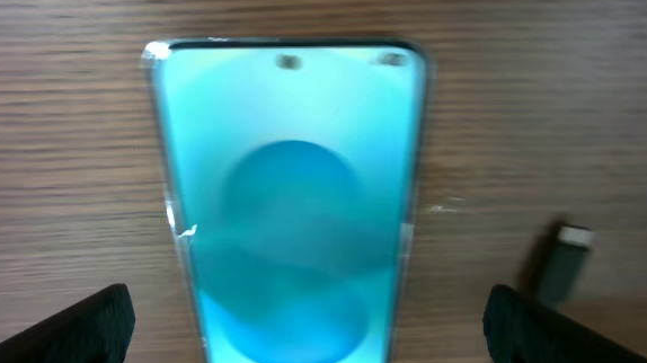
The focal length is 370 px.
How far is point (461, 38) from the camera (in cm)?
10.1
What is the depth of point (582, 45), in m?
0.103
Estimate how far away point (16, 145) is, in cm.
10.7
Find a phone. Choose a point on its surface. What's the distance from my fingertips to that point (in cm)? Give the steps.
Where the fingertips would meet: at (309, 303), depth ≈ 9.5 cm
Phone: at (291, 113), depth ≈ 9.8 cm
Ahead = object depth - fingertip depth = 9.8 - 9.5 = 0.3 cm
Right of the fingertips ≈ -0.5 cm
Down from the fingertips ≈ -5.0 cm
Distance = √(ahead² + right² + down²) = √(0.3² + (-0.5)² + (-5.0)²) = 5.0 cm
